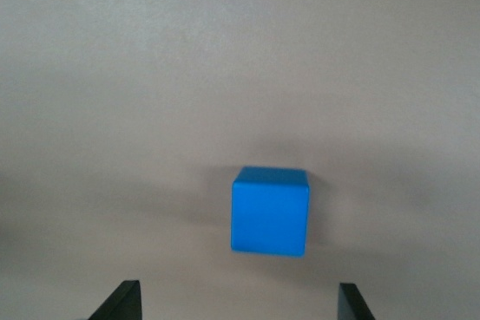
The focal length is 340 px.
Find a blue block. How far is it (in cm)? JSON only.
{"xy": [269, 195], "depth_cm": 21.7}
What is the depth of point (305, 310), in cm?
28.9
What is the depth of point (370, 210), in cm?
26.5
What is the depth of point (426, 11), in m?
0.23
